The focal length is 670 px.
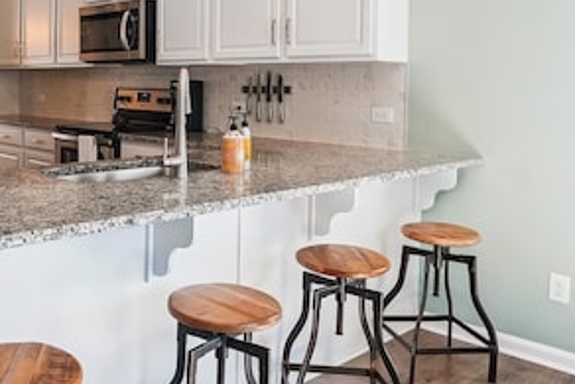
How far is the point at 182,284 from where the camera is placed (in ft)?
7.55

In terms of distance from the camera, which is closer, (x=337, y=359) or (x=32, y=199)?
(x=32, y=199)

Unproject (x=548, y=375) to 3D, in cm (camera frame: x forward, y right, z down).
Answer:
(318, 107, 76)

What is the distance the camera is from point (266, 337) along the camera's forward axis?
2.71 m

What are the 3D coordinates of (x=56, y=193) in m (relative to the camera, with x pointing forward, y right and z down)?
(1.92, -0.69, 0.01)

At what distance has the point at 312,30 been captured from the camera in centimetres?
344

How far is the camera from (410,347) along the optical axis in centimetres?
306

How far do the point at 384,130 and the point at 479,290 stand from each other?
89 cm

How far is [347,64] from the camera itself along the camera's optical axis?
3.74 meters

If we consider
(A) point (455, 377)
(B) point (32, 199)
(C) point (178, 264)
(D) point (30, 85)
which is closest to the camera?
(B) point (32, 199)

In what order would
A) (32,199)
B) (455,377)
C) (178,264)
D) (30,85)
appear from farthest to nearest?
(30,85)
(455,377)
(178,264)
(32,199)

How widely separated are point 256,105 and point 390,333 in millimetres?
1655

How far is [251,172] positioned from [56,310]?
0.95 meters

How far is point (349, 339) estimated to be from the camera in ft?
10.5

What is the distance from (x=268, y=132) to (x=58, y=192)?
2289 millimetres

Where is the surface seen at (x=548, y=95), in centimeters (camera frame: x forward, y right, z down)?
(314, 110, -43)

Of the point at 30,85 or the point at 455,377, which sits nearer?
the point at 455,377

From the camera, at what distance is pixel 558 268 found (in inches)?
127

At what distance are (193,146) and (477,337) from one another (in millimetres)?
1638

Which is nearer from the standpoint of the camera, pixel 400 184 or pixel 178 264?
pixel 178 264

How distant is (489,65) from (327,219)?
1.13m

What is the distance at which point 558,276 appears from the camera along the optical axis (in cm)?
323

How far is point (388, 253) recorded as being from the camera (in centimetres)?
340
